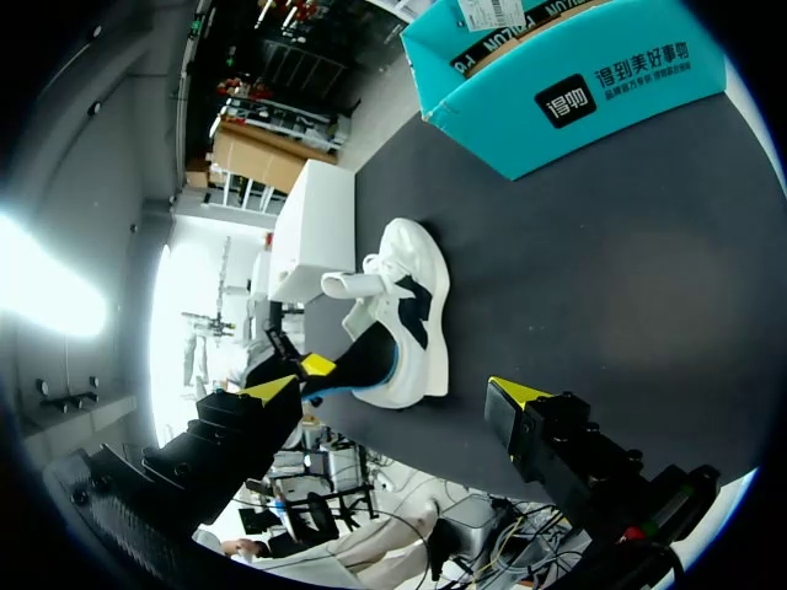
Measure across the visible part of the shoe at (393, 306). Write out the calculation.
Actual span ≈ 21.1 cm
Edge pixels: (378, 253), (420, 399)
Span in the image = sqrt((420 - 378)^2 + (399 - 253)^2) = 152 px
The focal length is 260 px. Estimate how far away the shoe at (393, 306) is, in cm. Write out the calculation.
Depth = focal length * actual span / span in the image = 260 * 21.1 / 152 = 36.1 cm
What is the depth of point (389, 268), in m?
0.356
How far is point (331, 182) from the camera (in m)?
0.628
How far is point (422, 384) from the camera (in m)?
0.329
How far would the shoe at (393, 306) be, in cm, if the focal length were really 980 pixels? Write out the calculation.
Depth = focal length * actual span / span in the image = 980 * 21.1 / 152 = 136.0 cm
